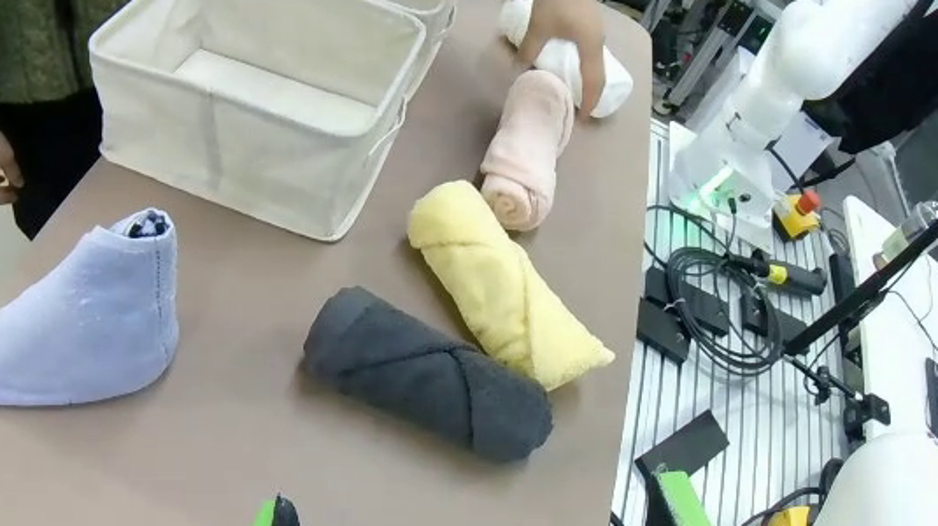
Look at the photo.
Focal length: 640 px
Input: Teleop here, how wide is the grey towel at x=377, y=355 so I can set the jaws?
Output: About 7.2 cm.
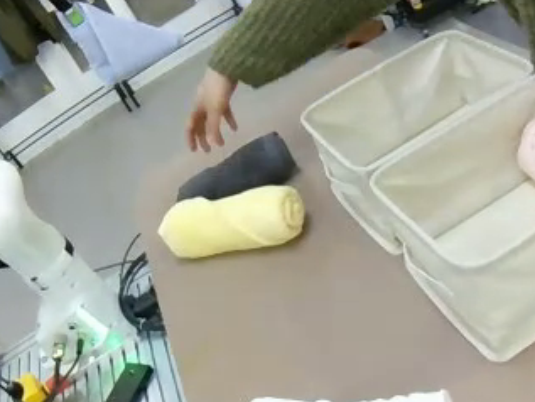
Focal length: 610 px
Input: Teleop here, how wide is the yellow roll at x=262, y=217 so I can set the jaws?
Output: About 7.9 cm.
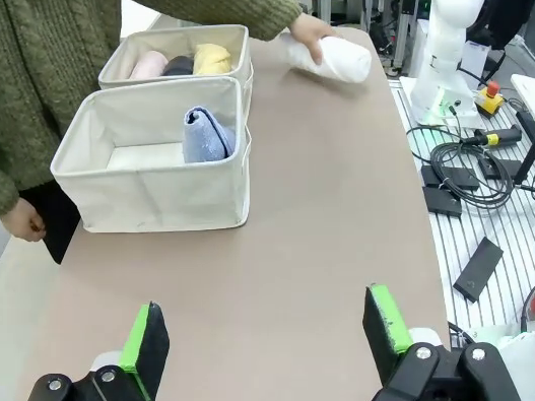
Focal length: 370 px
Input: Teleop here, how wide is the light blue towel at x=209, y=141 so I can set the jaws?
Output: About 6.6 cm.
